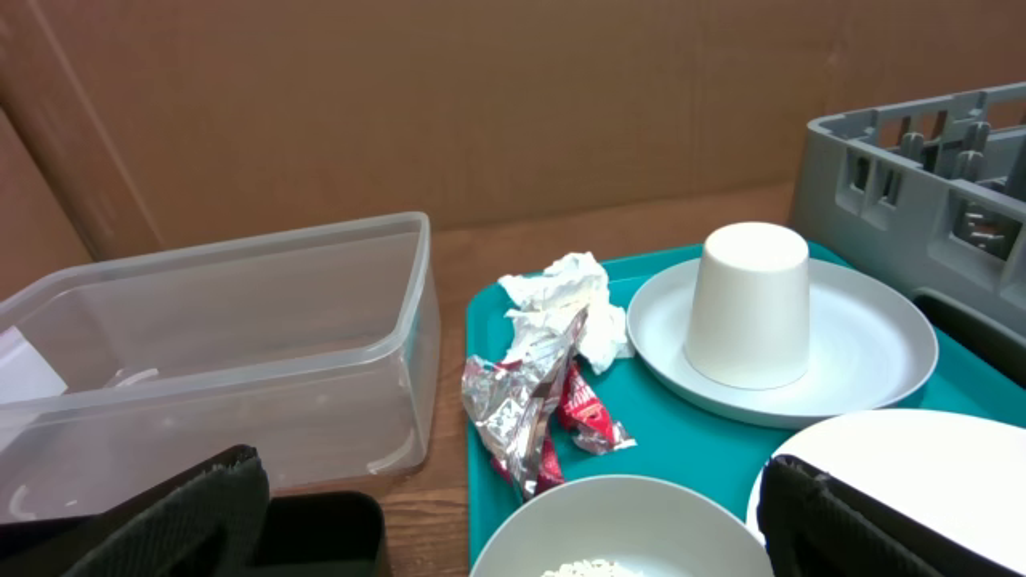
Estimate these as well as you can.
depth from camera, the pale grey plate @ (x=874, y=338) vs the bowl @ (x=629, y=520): farther
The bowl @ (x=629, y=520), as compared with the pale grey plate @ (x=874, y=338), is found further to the left in the image.
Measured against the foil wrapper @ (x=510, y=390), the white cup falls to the right in the image.
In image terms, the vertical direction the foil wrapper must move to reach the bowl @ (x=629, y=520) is down.
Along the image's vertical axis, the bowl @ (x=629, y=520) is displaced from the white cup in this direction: down.
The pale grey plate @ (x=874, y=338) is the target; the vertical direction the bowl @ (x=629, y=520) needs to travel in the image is up.
